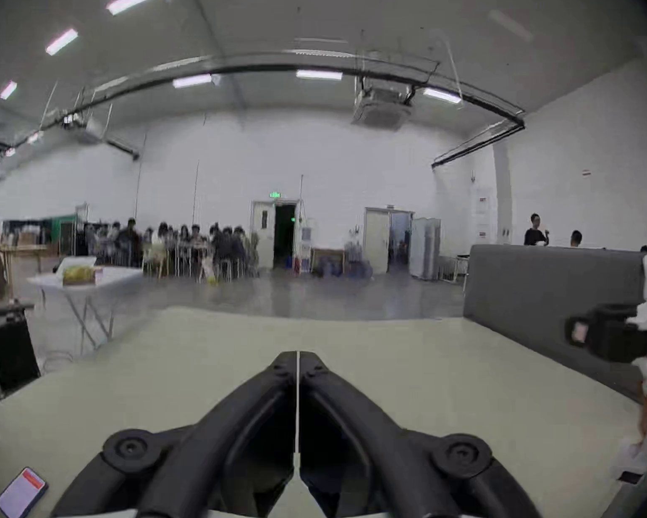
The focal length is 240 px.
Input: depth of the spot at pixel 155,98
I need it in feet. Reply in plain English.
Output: The camera sees the spot at pixel 155,98 at a depth of 15.9 ft.
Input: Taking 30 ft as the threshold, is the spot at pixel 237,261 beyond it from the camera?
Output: No.
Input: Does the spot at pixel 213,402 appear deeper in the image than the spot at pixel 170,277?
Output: No.
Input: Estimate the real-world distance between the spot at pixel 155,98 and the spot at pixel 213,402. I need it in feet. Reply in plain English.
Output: Between the spot at pixel 155,98 and the spot at pixel 213,402, the distance is 27.0 ft.
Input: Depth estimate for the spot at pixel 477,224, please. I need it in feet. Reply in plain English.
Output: In camera coordinates, the spot at pixel 477,224 has a depth of 24.2 ft.
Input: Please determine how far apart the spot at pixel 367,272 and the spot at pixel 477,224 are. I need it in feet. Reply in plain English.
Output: The distance of the spot at pixel 367,272 from the spot at pixel 477,224 is about 15.0 ft.
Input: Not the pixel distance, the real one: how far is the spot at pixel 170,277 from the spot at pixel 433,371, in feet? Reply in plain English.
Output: The spot at pixel 170,277 and the spot at pixel 433,371 are 19.1 ft apart.
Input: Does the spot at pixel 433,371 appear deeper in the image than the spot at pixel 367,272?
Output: No.
